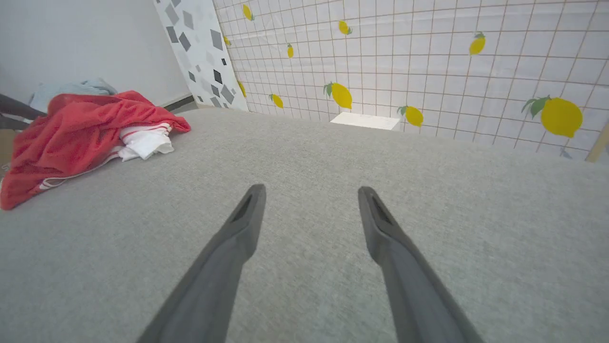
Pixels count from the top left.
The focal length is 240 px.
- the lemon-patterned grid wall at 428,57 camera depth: 61.6 cm
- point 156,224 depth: 19.1 cm
